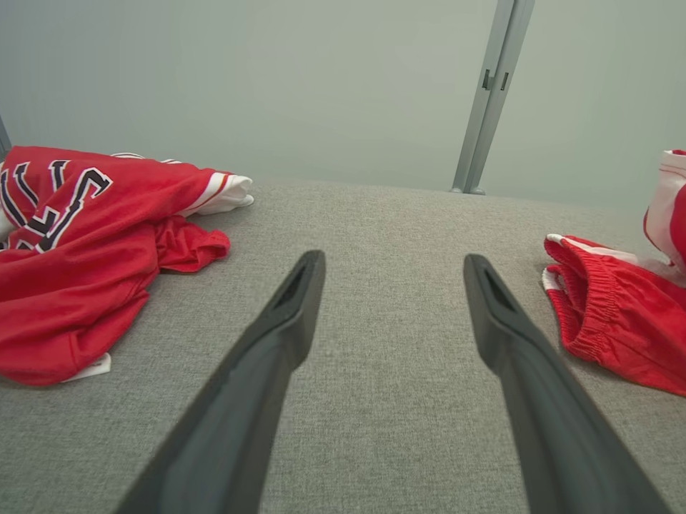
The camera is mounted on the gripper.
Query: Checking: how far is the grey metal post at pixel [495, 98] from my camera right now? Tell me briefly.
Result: Depth: 66.3 cm.
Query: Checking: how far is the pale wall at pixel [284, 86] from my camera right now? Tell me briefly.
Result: Depth: 66.6 cm.
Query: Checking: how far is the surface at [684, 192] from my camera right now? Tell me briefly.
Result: Depth: 23.1 cm.
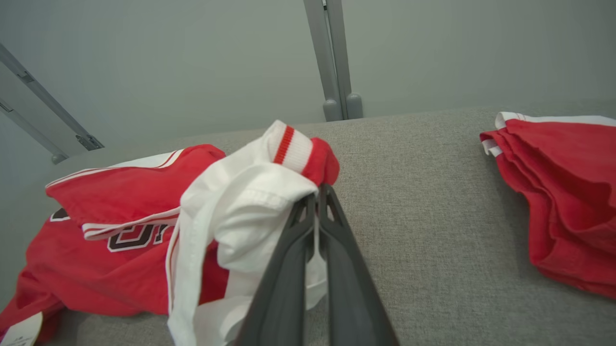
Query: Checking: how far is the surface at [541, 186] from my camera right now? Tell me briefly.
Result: Depth: 13.8 cm.
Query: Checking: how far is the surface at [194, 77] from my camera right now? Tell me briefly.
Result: Depth: 62.4 cm.
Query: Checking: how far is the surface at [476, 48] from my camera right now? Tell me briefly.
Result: Depth: 46.5 cm.
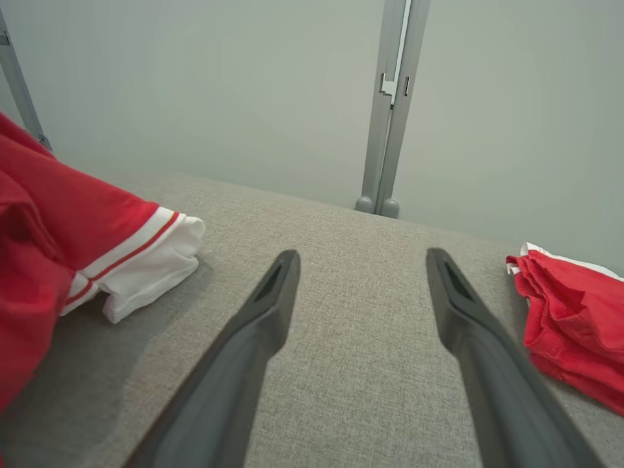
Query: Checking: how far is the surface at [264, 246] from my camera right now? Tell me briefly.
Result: Depth: 32.3 cm.
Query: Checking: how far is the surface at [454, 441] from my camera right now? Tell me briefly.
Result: Depth: 17.5 cm.
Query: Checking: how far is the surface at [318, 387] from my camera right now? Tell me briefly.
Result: Depth: 20.1 cm.
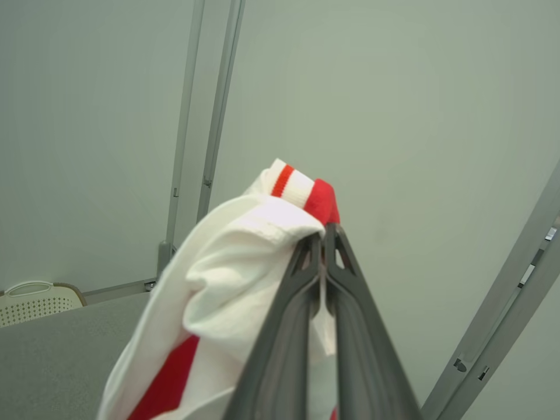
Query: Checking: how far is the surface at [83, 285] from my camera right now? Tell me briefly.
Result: Depth: 102.7 cm.
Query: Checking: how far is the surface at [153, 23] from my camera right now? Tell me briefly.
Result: Depth: 83.6 cm.
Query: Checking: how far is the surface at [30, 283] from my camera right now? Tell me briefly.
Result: Depth: 91.7 cm.
